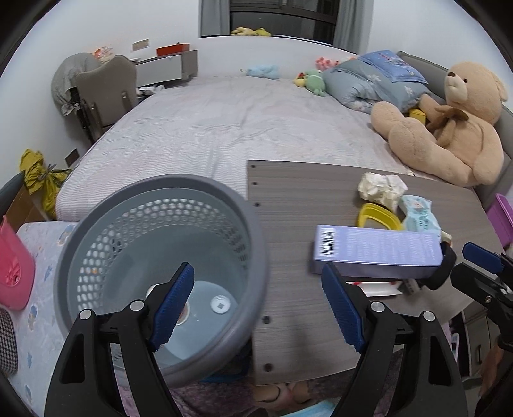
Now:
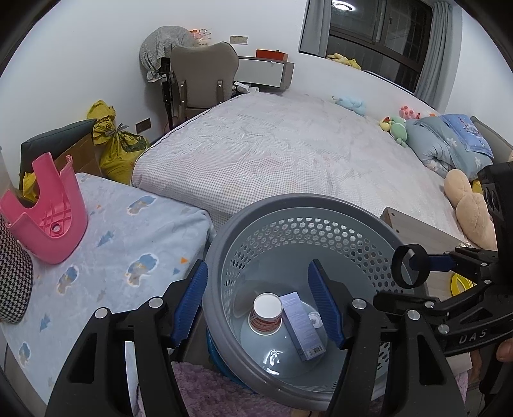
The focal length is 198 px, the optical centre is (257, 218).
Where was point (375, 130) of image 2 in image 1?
[289, 89]
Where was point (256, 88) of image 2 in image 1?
[162, 86]
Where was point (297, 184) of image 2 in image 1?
[174, 170]
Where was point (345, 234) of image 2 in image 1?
[189, 207]
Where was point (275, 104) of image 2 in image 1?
[179, 96]
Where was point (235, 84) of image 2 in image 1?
[140, 90]
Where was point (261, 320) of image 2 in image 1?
hidden
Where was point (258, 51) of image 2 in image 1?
[158, 50]
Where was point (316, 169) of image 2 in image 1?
[200, 148]
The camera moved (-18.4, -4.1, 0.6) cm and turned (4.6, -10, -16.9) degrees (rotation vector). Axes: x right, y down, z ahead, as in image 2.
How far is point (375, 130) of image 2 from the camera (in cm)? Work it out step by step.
In image 1: (289, 89)
Lens distortion: too large to triangulate
Estimated depth: about 106.6 cm
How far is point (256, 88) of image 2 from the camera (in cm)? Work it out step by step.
In image 1: (162, 86)
Lens distortion: too large to triangulate
Estimated depth: about 116.4 cm
